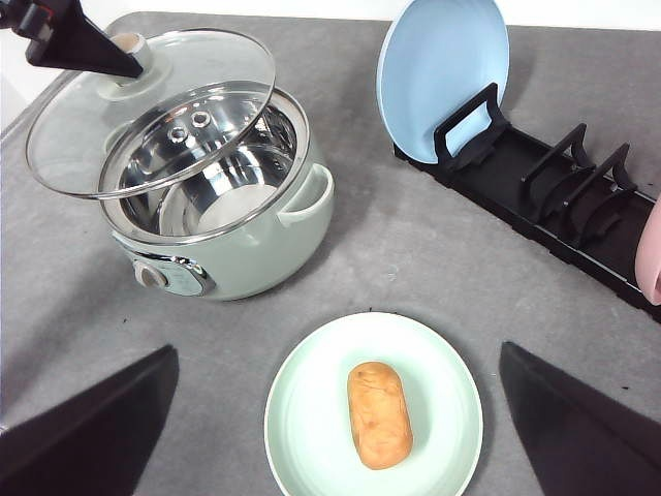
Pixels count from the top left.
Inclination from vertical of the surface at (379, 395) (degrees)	83
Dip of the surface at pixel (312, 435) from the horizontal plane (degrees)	2
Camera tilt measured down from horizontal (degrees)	54
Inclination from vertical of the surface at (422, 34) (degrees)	7
